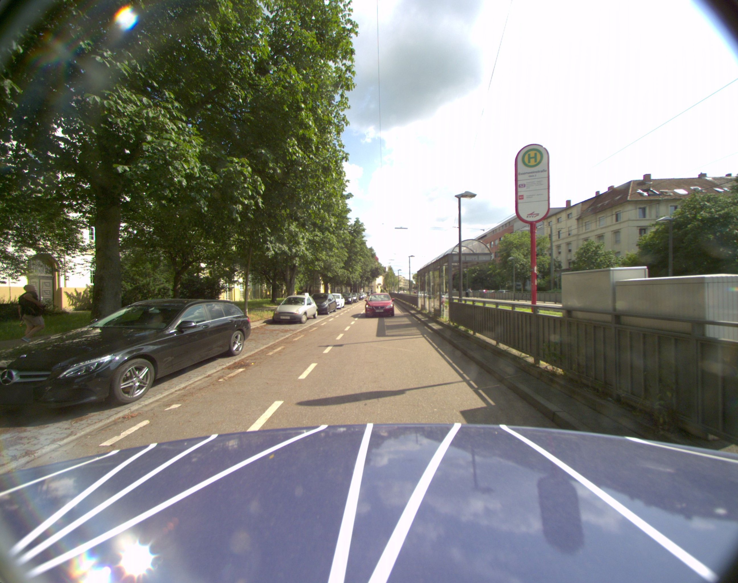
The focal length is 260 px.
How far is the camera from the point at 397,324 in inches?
498

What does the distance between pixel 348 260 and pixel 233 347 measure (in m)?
31.2

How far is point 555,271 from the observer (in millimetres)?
47815

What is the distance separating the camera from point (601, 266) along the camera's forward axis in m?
26.3

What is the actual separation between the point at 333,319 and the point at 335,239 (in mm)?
8791

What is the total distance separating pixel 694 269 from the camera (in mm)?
22744

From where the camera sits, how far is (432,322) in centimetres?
1173

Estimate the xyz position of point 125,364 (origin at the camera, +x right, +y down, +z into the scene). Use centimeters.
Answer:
(-358, 102, 378)

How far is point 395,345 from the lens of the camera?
7934 mm

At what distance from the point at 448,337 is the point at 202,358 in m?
6.60

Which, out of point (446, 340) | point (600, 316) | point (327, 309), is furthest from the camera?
point (327, 309)

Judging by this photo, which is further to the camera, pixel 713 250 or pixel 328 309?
pixel 713 250

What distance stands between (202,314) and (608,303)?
6.97 meters

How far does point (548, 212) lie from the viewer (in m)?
4.40

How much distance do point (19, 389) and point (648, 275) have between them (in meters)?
39.4

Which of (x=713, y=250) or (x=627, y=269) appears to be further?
(x=627, y=269)

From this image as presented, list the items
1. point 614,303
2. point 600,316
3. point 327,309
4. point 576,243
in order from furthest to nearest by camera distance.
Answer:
1. point 576,243
2. point 327,309
3. point 600,316
4. point 614,303

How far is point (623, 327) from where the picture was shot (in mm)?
2664

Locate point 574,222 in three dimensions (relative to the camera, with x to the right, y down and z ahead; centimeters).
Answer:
(4139, -1459, 5252)

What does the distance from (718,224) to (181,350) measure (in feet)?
110

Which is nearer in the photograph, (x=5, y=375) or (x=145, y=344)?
(x=5, y=375)

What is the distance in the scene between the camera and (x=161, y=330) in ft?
18.8

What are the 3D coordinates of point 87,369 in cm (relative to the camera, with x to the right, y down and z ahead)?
(-374, 100, 342)
